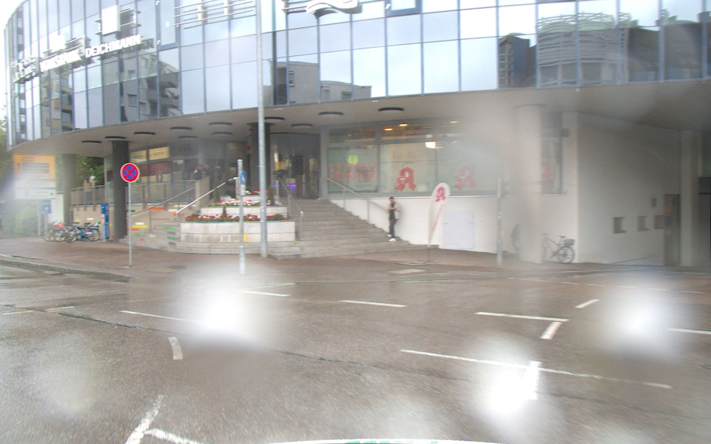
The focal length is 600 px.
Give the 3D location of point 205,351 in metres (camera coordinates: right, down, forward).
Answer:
(-1.91, 1.56, 7.35)

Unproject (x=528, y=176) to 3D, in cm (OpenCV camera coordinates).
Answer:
(609, -145, 2171)

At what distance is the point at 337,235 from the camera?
2391 centimetres

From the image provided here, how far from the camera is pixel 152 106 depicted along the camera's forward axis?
1972cm

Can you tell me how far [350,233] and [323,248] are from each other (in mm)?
1991

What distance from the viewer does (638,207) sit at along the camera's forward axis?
27.2 meters

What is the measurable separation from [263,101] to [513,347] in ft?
50.7

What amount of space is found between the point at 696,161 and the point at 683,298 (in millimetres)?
21016

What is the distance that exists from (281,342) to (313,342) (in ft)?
1.36

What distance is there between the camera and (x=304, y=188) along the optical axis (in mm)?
31031

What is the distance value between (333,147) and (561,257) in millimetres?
10384

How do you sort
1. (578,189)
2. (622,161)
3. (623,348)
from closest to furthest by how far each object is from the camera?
(623,348) < (578,189) < (622,161)

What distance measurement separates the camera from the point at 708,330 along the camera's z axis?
8.43m

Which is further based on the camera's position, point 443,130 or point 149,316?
point 443,130

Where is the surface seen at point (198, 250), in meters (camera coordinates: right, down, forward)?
(-5.99, 1.14, 22.04)

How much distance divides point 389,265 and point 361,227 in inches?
229

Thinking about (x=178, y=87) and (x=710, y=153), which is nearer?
(x=178, y=87)

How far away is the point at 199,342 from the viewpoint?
7838mm

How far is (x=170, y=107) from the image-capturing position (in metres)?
19.8

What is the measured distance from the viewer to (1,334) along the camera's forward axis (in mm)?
38216

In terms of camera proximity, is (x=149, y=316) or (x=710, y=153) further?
(x=710, y=153)

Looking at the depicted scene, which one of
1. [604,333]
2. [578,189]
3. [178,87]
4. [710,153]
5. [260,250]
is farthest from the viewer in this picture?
[710,153]

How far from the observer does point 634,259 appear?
2689cm
